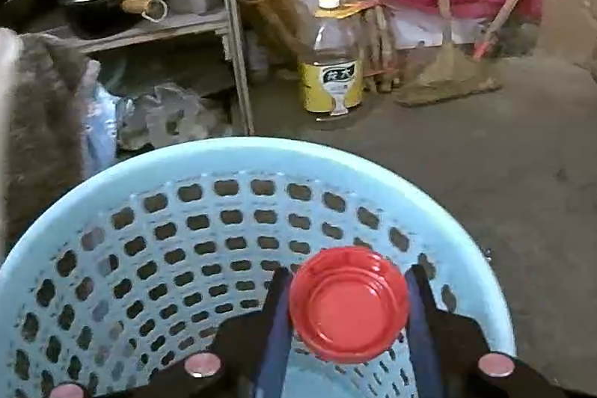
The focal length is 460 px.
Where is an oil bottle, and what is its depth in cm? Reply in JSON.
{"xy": [330, 66], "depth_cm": 105.9}
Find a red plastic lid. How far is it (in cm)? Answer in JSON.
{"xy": [346, 300], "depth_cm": 11.8}
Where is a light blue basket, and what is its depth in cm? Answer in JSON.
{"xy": [126, 276], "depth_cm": 27.1}
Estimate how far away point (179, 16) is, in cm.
82.7
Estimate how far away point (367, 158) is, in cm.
107.2
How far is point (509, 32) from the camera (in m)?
1.417
